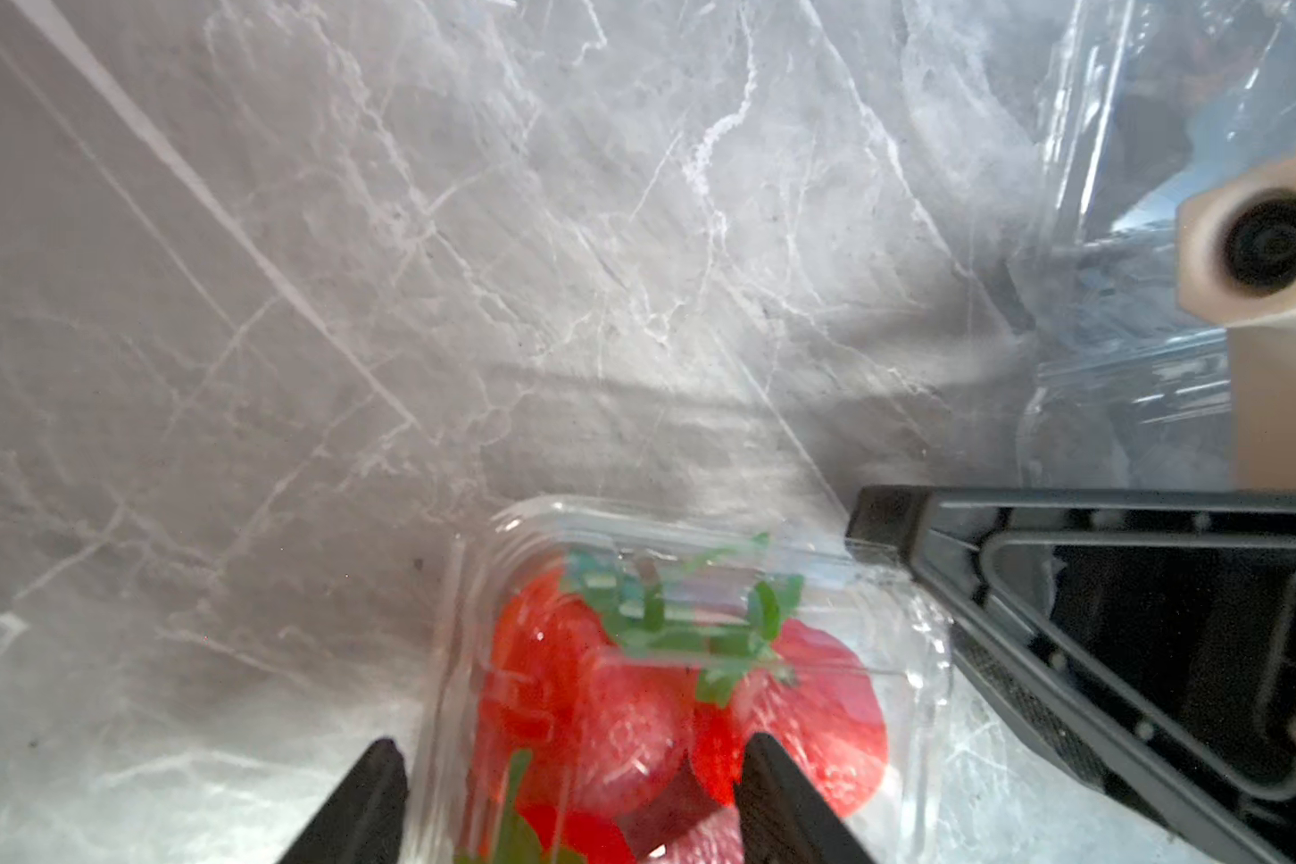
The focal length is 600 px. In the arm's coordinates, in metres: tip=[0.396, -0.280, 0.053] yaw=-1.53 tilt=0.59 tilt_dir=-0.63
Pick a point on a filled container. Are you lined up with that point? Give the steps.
Filled container: at (666, 518)
Spot straight below the gripper: (581, 768)
Offset right in the picture ≈ 0.036 m
Offset up in the picture ≈ 0.030 m
Picture right, in the arm's axes = (cos(yaw), sin(yaw)) = (cos(-1.53), sin(-1.53)) = (0.041, -0.999)
Picture up, in the arm's axes = (-sin(yaw), cos(yaw)) = (0.999, 0.041)
Move = offset right × picture right + offset up × picture up = 0.036 × (0.041, -0.999) + 0.030 × (0.999, 0.041) = (0.031, -0.035) m
Target = tip + move = (0.396, -0.280) + (0.031, -0.035) = (0.427, -0.315) m
Length of the move = √(0.031² + (-0.035)²) = 0.047 m
Lined up (within 0.02 m)? 0.047 ≥ 0.02, so no
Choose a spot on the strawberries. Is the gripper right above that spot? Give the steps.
Strawberries: at (611, 735)
Spot straight below the gripper: (581, 768)
Offset right in the picture ≈ 0.002 m
Offset up in the picture ≈ 0.008 m
Picture right, in the arm's axes = (cos(yaw), sin(yaw)) = (cos(-1.53), sin(-1.53)) = (0.041, -0.999)
Picture up, in the arm's axes = (-sin(yaw), cos(yaw)) = (0.999, 0.041)
Move = offset right × picture right + offset up × picture up = 0.002 × (0.041, -0.999) + 0.008 × (0.999, 0.041) = (0.008, -0.002) m
Target = tip + move = (0.396, -0.280) + (0.008, -0.002) = (0.404, -0.282) m
Length of the move = √(0.008² + (-0.002)²) = 0.008 m
Lined up (within 0.02 m)? 0.008 < 0.02, so yes
